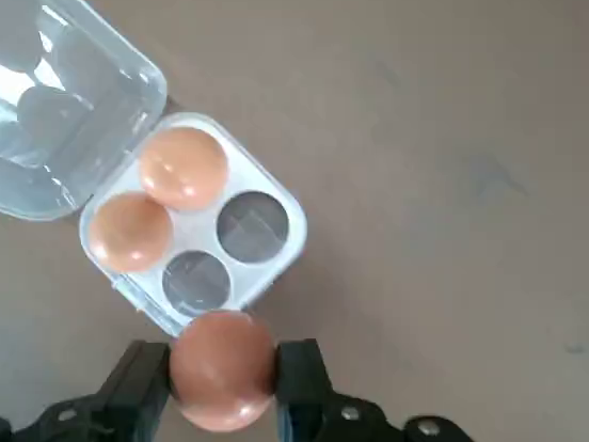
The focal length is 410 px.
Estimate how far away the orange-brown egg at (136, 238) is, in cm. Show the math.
Actual size ~ 4.0 cm
Endpoints: (97, 210), (160, 255)
Size in the image = sqrt((160 - 97)**2 + (255 - 210)**2) = 77 px
Distance = focal length * actual size / size in the image = 410 * 4.0 / 77 = 21.3 cm
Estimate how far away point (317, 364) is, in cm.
12.2
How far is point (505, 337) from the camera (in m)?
0.256
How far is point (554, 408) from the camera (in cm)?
26.0
